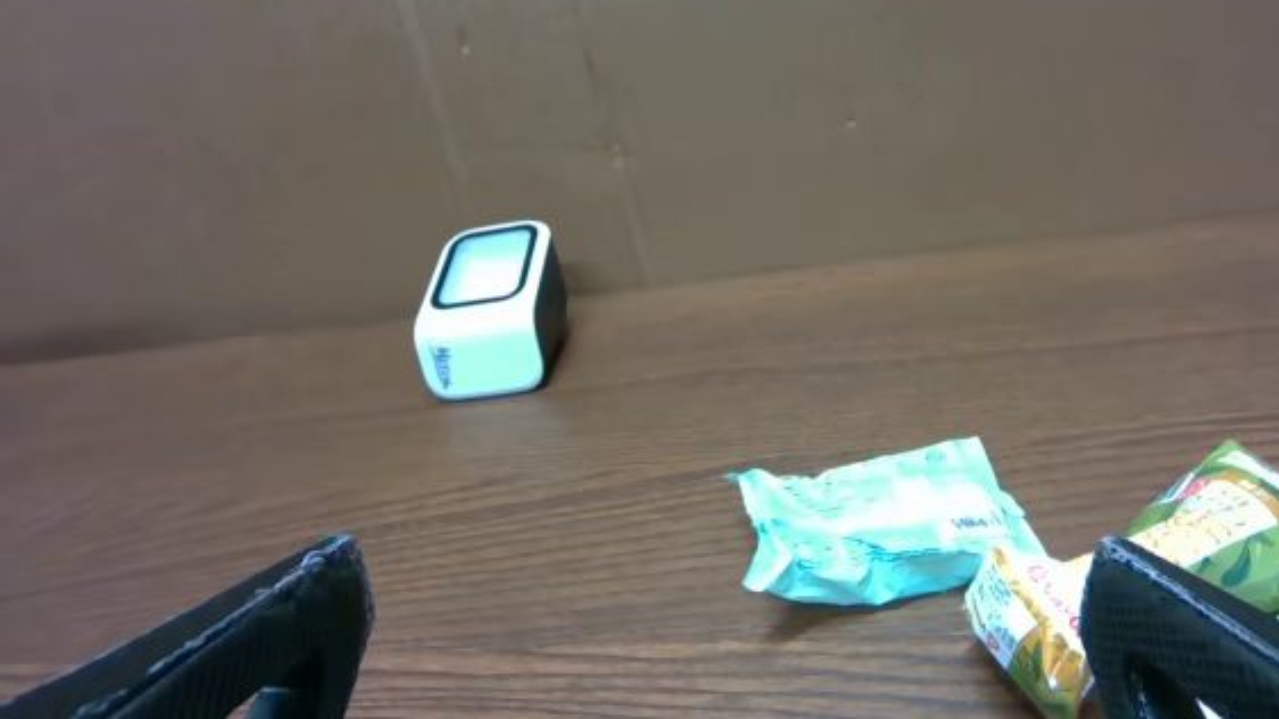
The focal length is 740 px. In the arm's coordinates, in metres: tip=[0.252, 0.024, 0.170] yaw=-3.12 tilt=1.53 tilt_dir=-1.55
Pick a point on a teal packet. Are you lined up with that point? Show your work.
Teal packet: pixel (881, 529)
Where the gripper would land if lowered vertically: below the picture
Error right in the picture ≈ 0.041 m
Error up in the picture ≈ 0.170 m
Picture right, in the arm's axes = (cos(yaw), sin(yaw)) = (cos(-3.12), sin(-3.12)) = (-1.000, -0.022)
Picture up, in the arm's axes = (-sin(yaw), cos(yaw)) = (0.022, -1.000)
Move = error right × picture right + error up × picture up = 0.041 × (-1.000, -0.022) + 0.170 × (0.022, -1.000) = (-0.037, -0.171) m
Target = tip + move = (0.252, 0.024) + (-0.037, -0.171) = (0.215, -0.147) m
Distance to move = √((-0.037)² + (-0.171)²) = 0.175 m
Lined up (within 0.02 m)? 0.175 ≥ 0.02, so no
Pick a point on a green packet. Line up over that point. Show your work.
Green packet: pixel (1241, 526)
Where the gripper would land if lowered vertically: below the picture
Error right in the picture ≈ 0.157 m
Error up in the picture ≈ 0.121 m
Picture right, in the arm's axes = (cos(yaw), sin(yaw)) = (cos(-3.12), sin(-3.12)) = (-1.000, -0.022)
Picture up, in the arm's axes = (-sin(yaw), cos(yaw)) = (0.022, -1.000)
Move = error right × picture right + error up × picture up = 0.157 × (-1.000, -0.022) + 0.121 × (0.022, -1.000) = (-0.154, -0.124) m
Target = tip + move = (0.252, 0.024) + (-0.154, -0.124) = (0.098, -0.100) m
Distance to move = √((-0.154)² + (-0.124)²) = 0.198 m
Lined up before moving (within 0.02 m)? 0.198 ≥ 0.02, so no
